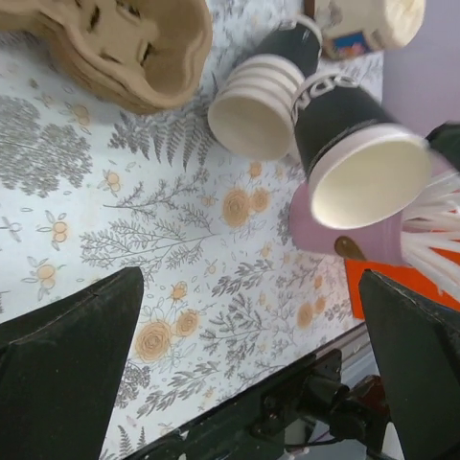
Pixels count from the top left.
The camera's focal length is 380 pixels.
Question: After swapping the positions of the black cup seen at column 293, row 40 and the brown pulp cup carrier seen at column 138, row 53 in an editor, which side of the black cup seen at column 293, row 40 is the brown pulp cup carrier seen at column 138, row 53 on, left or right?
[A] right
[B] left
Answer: A

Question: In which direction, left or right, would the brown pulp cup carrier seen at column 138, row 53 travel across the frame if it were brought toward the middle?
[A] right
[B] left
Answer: A

